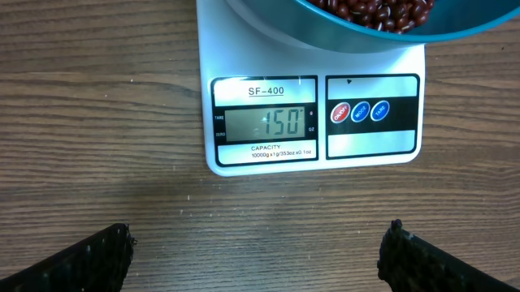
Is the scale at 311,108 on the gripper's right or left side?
right

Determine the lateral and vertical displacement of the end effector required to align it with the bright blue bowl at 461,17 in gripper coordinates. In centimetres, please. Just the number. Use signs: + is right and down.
[9, -7]

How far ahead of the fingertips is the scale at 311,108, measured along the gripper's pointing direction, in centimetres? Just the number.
10

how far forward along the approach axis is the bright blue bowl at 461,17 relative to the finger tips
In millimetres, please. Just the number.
64

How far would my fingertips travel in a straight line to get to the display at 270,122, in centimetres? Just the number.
9

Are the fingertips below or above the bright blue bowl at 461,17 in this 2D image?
below

